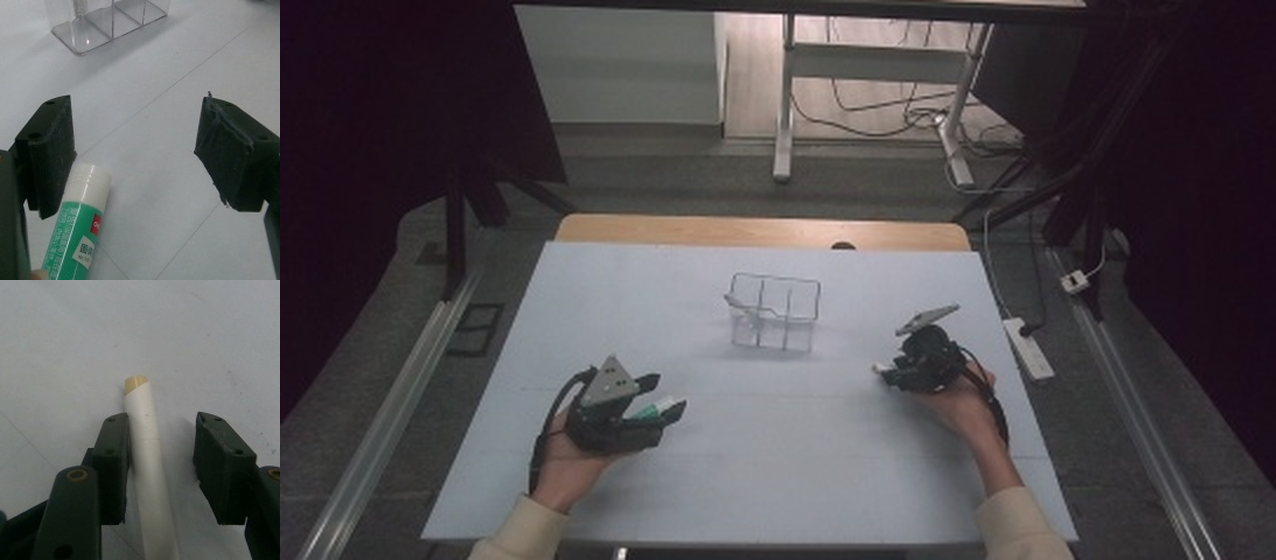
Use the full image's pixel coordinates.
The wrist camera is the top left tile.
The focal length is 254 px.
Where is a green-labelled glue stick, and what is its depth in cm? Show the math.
Location: (79, 228)
Endpoints: (58, 218), (99, 230)
Size in the image = sqrt((99 - 58)^2 + (230 - 218)^2) = 43 px
Actual size: about 2.4 cm
Distance from the camera = focal length * actual size / size in the image = 254 * 2.4 / 43 = 14.2 cm
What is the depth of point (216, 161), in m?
0.098
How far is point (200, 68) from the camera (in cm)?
24.4
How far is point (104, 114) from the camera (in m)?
0.209
